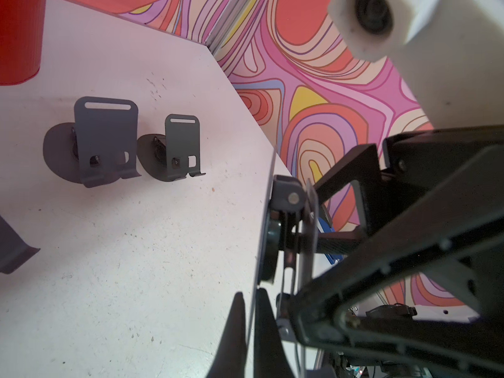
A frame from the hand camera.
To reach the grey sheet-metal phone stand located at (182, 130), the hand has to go left.
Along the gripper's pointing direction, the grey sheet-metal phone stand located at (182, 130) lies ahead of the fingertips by 23 cm.
